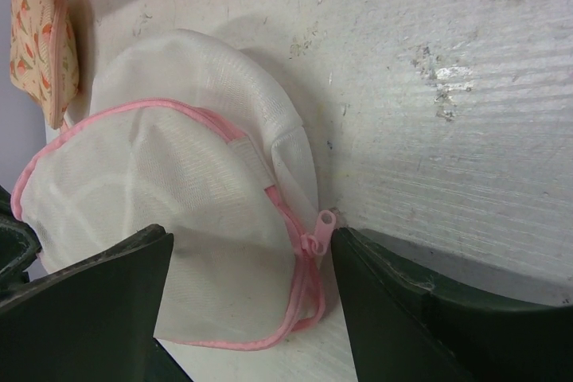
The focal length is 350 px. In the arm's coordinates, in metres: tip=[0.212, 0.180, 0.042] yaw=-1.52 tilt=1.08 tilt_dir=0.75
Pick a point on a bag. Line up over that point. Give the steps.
Bag: at (185, 200)
Spot straight below the gripper: (249, 232)
Gap right in the picture ≈ -0.015 m
Gap up in the picture ≈ 0.015 m
Picture right, in the arm's axes = (cos(yaw), sin(yaw)) = (cos(-1.52), sin(-1.52)) = (0.051, -0.999)
Picture up, in the arm's axes = (-sin(yaw), cos(yaw)) = (0.999, 0.051)
Move = gap right × picture right + gap up × picture up = -0.015 × (0.051, -0.999) + 0.015 × (0.999, 0.051) = (0.014, 0.016) m
Goal = tip + move = (0.212, 0.180) + (0.014, 0.016) = (0.226, 0.196) m
Distance to move = √(0.014² + 0.016²) = 0.021 m
Already lined up (within 0.02 m)? 0.021 ≥ 0.02, so no
